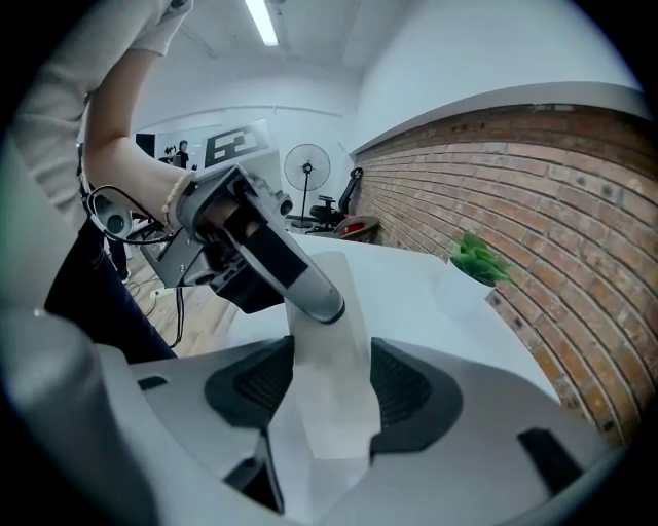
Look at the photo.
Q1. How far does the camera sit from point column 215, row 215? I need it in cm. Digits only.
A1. 9.7

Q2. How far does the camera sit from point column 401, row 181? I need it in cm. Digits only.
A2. 106.9

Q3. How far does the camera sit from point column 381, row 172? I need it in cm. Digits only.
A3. 142.6

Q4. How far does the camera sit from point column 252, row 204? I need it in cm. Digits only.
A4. 9.8

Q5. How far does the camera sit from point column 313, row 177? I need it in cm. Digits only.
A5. 252.1

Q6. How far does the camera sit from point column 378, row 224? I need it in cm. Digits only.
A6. 141.4

